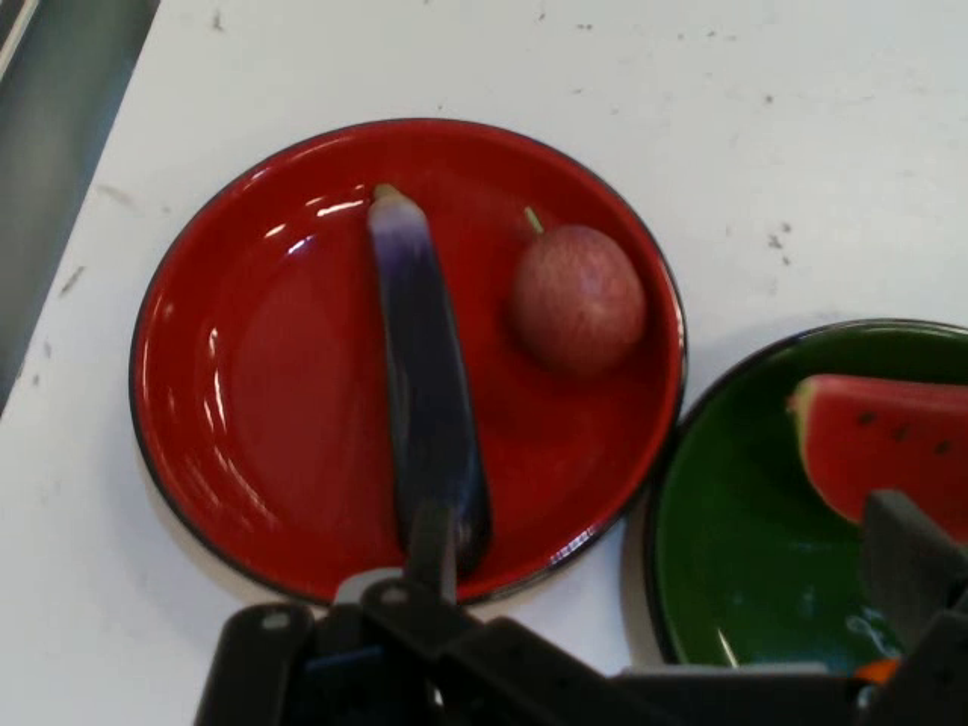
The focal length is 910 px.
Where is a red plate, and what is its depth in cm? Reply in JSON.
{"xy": [259, 378], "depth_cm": 43.1}
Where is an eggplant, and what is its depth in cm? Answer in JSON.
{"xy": [424, 394], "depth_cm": 38.3}
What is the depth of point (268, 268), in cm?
45.5
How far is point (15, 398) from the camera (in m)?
0.437
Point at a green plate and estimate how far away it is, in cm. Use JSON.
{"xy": [725, 575], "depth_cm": 37.6}
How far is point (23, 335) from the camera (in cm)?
47.8
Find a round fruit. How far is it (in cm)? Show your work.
Pixel: (578, 300)
Endpoints: (529, 245), (626, 359)
Size in pixels = √((626 - 529)² + (359 - 245)²) = 150 px
Real size ≈ 6.5 cm
Depth = focal length · real size / size in pixels = 910 · 6.5 / 150 = 39.4 cm
